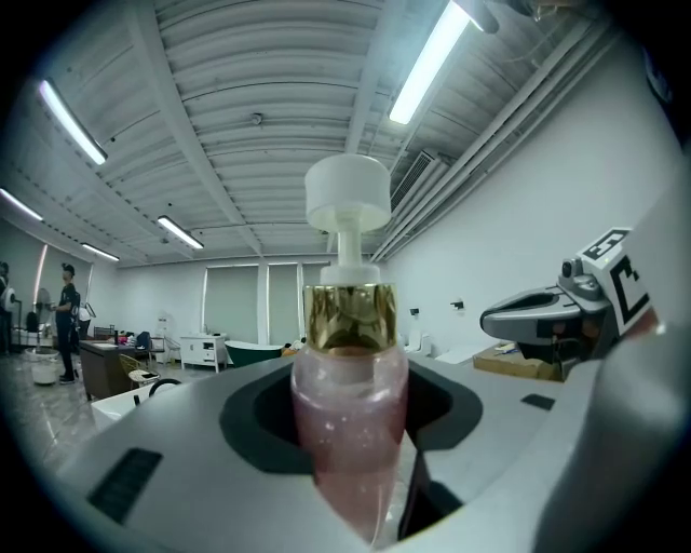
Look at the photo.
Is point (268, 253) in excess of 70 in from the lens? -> Yes
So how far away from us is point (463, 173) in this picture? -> 146.3 cm
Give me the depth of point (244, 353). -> 266.0 cm
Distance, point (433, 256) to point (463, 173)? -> 144.4 cm
